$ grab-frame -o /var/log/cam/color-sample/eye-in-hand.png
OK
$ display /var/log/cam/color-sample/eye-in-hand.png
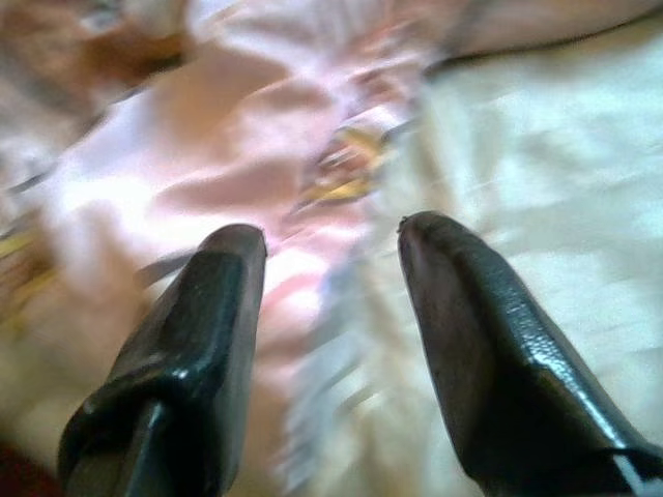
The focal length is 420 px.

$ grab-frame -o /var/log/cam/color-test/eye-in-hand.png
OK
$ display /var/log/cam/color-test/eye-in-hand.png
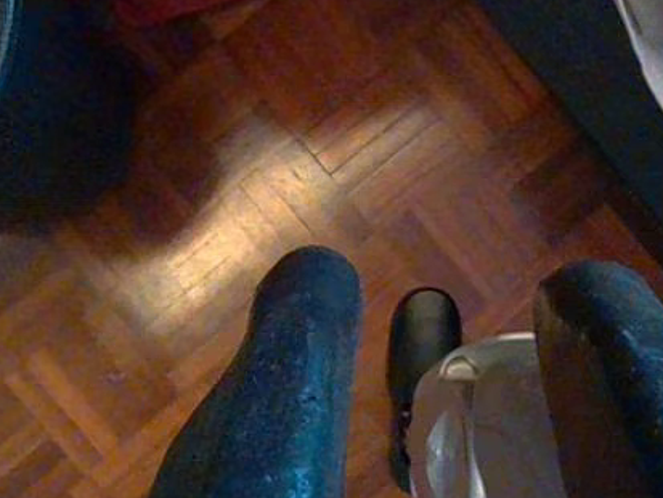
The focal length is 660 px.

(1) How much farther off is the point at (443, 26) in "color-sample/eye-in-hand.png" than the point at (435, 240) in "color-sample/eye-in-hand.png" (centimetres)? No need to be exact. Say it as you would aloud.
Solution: twenty-five centimetres
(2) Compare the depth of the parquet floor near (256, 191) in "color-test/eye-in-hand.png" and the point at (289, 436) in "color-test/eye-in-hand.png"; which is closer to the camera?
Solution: the point at (289, 436) in "color-test/eye-in-hand.png"
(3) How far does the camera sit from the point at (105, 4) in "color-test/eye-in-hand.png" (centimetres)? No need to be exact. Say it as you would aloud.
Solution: sixty-six centimetres
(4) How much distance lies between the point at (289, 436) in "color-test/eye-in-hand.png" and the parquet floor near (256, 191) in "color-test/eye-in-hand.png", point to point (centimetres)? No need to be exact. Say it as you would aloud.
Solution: sixty centimetres
